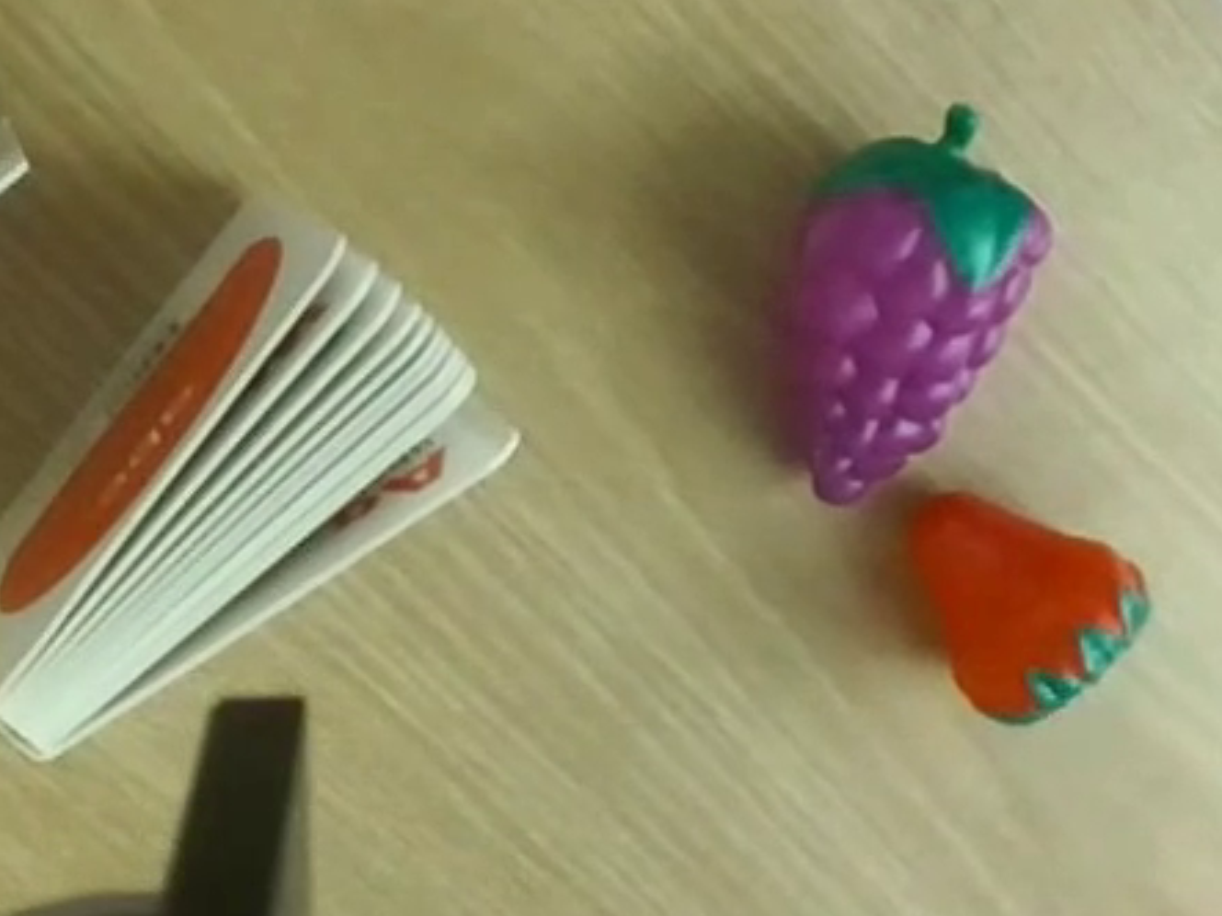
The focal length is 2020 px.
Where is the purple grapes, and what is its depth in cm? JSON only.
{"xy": [903, 321], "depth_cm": 39.2}
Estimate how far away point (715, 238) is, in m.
0.42
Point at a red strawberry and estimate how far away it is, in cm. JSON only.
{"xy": [1016, 602], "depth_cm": 42.9}
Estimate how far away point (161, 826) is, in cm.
42.5
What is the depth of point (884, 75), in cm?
42.1
